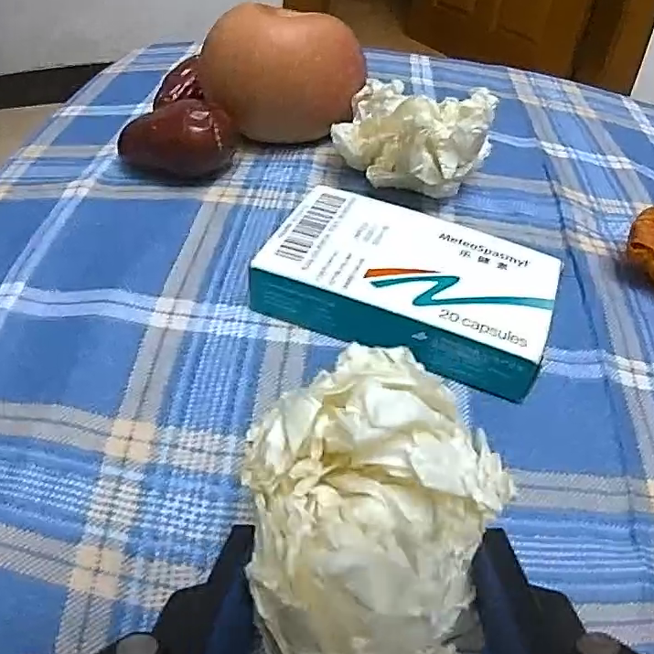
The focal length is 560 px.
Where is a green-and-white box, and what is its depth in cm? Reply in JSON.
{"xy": [354, 268], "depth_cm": 16.1}
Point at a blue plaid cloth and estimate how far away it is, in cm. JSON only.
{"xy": [18, 470], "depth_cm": 13.0}
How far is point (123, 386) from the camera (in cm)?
15.0
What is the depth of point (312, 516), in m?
0.092
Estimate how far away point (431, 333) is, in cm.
15.4
